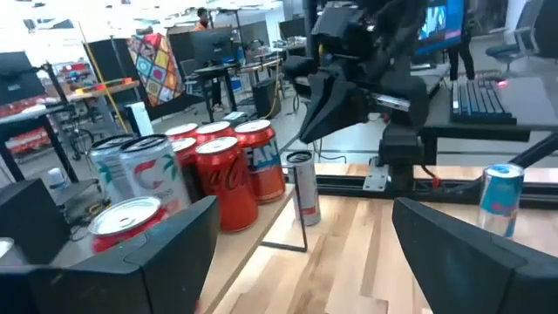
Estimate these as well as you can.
Does the gap between the lens and the table near [336, 253] exceed 340 mm?

yes

Does the gap between the lens and the spot at [439, 219] exceed 40 mm?

yes

Does the gap between the lens and the spot at [328, 64] exceed 500 mm?

no

Does the gap between the lens and the spot at [379, 36] exceed 550 mm?

no

Does the gap between the lens and the spot at [64, 71] exceed 2000 mm?

yes

Does the gap between the lens and the spot at [314, 271] exceed 700 mm?

no

